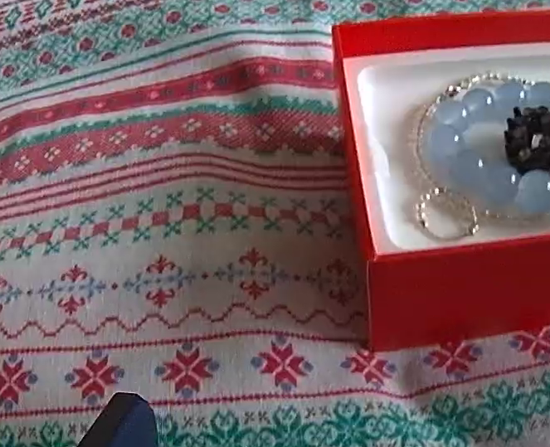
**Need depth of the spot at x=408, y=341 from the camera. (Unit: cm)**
Depth: 18.6 cm.

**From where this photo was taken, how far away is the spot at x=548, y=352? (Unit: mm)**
Its depth is about 181 mm.

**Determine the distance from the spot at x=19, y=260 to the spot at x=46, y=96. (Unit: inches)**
Looks like 3.7 in.

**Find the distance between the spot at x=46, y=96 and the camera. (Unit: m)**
Maybe 0.266 m.

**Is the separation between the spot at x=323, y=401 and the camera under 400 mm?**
Yes

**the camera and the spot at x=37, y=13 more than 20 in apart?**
No

